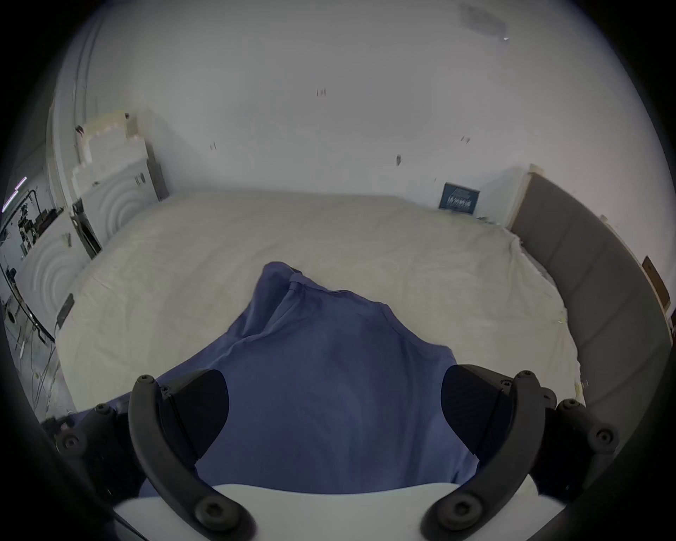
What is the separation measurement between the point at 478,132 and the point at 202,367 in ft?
3.695

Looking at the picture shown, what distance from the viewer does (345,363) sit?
0.302 meters

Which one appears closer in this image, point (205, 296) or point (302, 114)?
point (205, 296)

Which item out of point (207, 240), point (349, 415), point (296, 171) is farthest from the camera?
point (296, 171)

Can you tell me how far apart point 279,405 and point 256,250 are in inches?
15.66

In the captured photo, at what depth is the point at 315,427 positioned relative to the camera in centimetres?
22.9

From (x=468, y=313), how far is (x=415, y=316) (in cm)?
12.7

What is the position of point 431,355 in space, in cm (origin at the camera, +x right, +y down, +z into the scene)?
(16.0, 14.4, 30.0)

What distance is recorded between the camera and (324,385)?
27.6cm

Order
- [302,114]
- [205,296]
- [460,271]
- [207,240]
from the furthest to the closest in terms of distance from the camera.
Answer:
[302,114] > [207,240] > [460,271] > [205,296]

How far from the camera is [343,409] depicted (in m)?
0.250

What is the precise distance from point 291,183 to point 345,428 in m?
0.977

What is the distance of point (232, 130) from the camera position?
75.9 cm

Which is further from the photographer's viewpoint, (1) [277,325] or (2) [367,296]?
(2) [367,296]

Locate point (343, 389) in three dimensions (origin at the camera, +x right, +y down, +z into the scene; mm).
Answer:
(8, 181, 271)

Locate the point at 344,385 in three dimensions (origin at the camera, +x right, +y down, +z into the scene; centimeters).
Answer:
(1.0, 17.6, 27.6)

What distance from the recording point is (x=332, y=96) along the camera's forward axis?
0.607m

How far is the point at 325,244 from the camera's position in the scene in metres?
0.542

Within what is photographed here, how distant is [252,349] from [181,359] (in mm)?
160

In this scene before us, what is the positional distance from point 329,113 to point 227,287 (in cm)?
76.1

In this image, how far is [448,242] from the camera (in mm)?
567

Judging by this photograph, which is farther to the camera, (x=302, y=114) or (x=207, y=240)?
(x=302, y=114)

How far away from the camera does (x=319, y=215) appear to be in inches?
26.71
